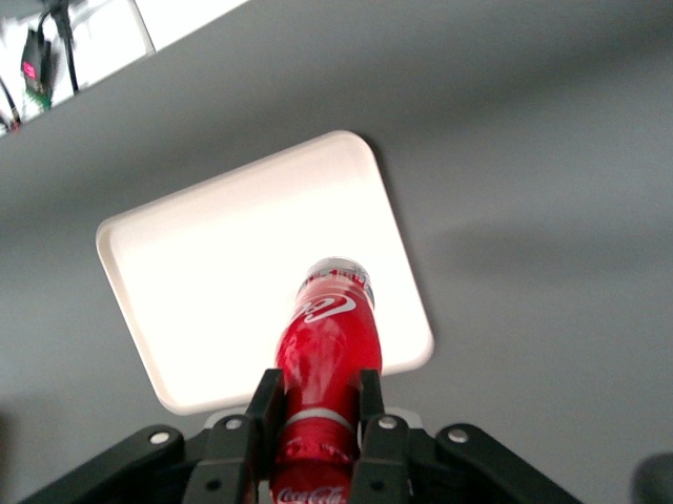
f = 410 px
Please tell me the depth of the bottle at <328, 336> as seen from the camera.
15.7 cm
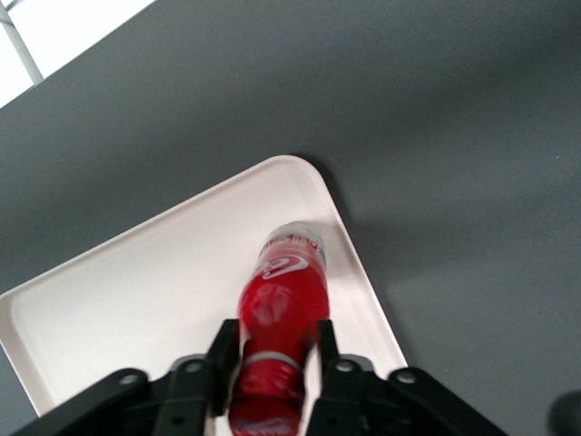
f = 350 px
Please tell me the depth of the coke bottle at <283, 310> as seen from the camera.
14.8 cm
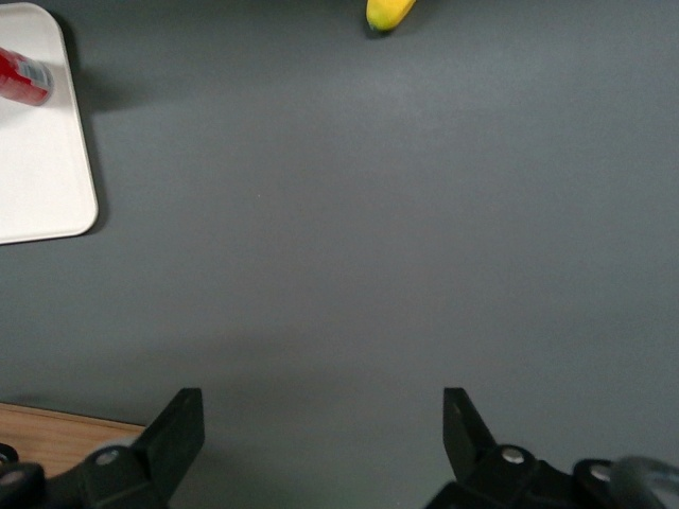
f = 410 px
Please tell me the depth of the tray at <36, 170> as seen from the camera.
49.1 cm
